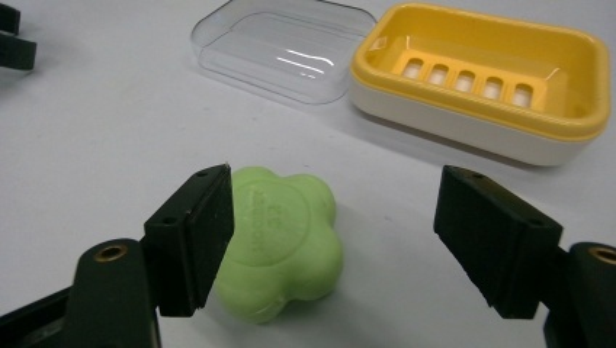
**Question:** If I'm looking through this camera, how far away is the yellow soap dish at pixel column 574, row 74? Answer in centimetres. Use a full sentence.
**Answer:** From the viewpoint of this photo, the yellow soap dish at pixel column 574, row 74 is 18.4 cm away.

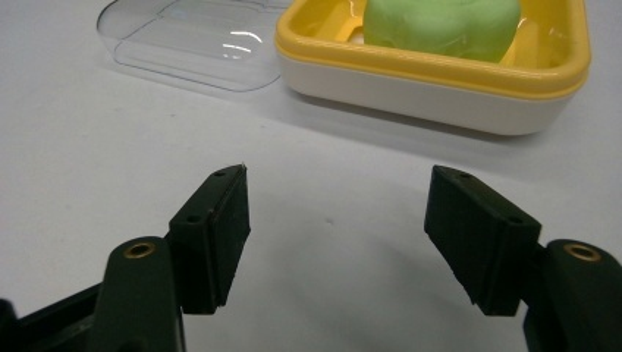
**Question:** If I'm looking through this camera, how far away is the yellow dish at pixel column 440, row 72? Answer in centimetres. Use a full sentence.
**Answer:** From the viewpoint of this photo, the yellow dish at pixel column 440, row 72 is 12.3 cm away.

